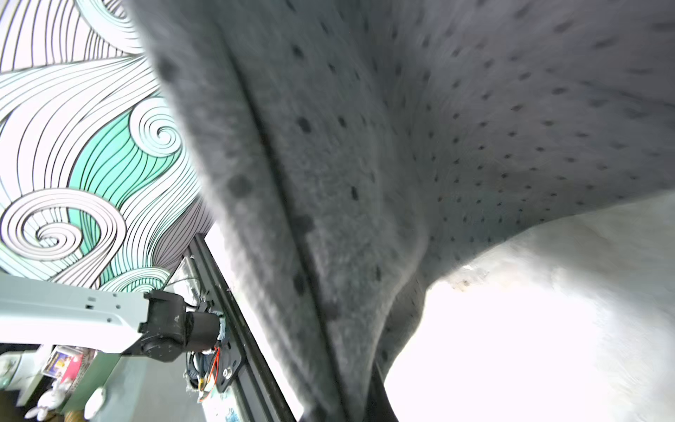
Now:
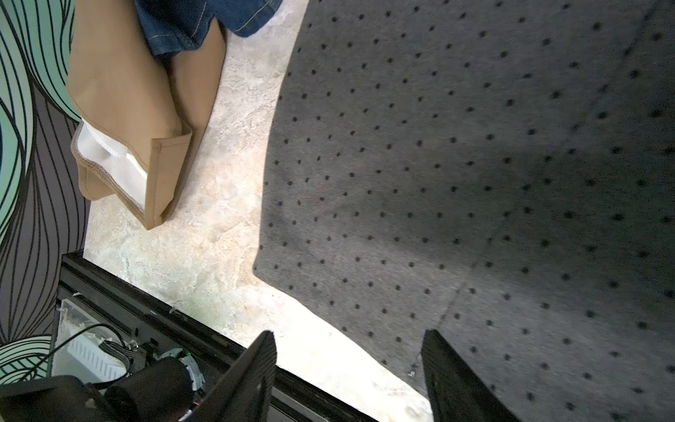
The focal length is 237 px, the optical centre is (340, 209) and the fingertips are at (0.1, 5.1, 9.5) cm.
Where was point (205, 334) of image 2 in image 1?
[236, 313]
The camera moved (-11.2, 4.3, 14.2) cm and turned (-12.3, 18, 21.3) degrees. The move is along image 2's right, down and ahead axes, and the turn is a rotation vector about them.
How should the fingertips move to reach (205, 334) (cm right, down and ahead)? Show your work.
Match in image 1: (236, 313)
Lens distortion: small
Without the rotation = (236, 313) rotated by (12.3, -18, -21.3) degrees = (191, 316)
Parallax in y = 316 - 334 = -18 px
Pixels from centre = 316 - 209 = 107 px
Depth = (focal length × move down - pixels from centre × move ahead) / parallax = (237 × 4.3 - 107 × 14.2) / (-18) = (1019.1 - 1519.4) / (-18) = -500.3 / (-18) = 27.8 cm
Right of the camera ≈ -15.9 cm
Down from the camera ≈ 13.7 cm
From the fingertips = (right, down, depth) - fingertips = (-15.9, 13.7, 27.8) - (0.1, 5.1, 9.5) = (-16.0, 8.6, 18.3) cm
Is that point where the fingertips would close? no
